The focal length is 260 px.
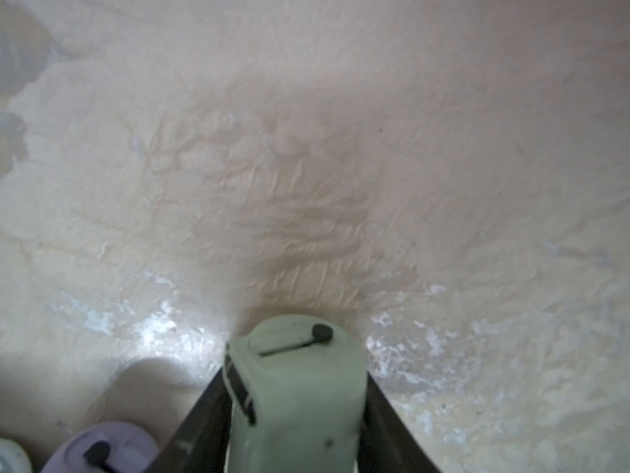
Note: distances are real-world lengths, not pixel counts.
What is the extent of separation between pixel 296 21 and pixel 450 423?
139 mm

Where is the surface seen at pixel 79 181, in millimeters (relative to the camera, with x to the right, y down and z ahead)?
(-74, -16, 76)

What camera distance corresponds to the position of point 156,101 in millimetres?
74

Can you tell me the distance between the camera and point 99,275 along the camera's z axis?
3.27 inches

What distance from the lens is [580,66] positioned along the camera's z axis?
0.270 ft

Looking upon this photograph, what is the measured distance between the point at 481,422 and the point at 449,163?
0.304ft

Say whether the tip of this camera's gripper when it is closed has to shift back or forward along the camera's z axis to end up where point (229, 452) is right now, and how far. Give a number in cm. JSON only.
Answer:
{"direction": "back", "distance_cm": 1.9}

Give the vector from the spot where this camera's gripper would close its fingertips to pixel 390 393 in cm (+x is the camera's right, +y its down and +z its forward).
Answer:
(3.5, 0.4, 0.6)

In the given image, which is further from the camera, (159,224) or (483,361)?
(483,361)

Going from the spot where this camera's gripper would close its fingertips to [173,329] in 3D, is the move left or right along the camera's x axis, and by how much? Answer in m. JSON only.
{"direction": "left", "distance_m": 0.042}

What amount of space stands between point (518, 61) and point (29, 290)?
16.8 cm

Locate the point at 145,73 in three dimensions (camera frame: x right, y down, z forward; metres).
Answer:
(-0.049, -0.044, 0.072)

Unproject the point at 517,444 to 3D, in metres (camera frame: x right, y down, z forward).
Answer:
(0.078, 0.076, 0.111)

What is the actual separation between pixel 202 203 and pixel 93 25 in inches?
2.12

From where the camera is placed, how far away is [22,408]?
91mm

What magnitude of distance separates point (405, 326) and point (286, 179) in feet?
0.205

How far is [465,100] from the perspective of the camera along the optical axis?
82 mm

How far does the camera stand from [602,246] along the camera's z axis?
9.5 centimetres

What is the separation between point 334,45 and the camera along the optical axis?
0.075 metres

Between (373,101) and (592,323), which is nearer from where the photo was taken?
(373,101)

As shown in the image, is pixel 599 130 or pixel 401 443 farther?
pixel 599 130

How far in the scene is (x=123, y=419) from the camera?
3.76 inches

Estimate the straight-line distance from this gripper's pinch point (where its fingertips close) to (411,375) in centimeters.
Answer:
4.3

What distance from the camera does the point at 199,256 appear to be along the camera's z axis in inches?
3.33

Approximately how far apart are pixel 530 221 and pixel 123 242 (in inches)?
5.19
